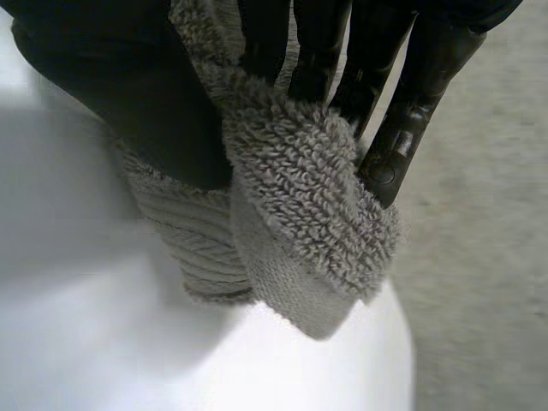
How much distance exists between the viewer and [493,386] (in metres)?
0.588

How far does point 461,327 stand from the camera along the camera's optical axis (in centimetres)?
59.7

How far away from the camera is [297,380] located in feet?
0.730

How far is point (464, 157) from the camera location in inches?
21.97

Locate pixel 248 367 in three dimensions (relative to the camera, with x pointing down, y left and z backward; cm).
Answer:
(9.2, 1.2, -18.8)

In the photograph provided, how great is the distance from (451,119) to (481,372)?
449mm

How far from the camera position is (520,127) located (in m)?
0.522

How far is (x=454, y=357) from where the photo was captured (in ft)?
1.997

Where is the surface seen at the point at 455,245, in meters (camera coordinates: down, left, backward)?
(0.074, -0.320, -0.583)

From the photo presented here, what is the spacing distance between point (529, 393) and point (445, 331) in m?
0.155

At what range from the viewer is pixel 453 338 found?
0.605m

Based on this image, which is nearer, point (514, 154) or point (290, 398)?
point (290, 398)

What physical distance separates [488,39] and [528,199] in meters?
0.260

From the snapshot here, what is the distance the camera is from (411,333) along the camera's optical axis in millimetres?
632

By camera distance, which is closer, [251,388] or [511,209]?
[251,388]

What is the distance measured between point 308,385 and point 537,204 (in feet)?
1.663

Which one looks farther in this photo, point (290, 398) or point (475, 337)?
point (475, 337)

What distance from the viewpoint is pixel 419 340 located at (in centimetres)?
62.9

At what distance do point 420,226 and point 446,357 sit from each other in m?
0.248

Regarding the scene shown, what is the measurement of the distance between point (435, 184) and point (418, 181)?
2.8 centimetres

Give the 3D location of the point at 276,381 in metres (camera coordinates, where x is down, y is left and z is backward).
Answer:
(0.109, -0.003, -0.204)
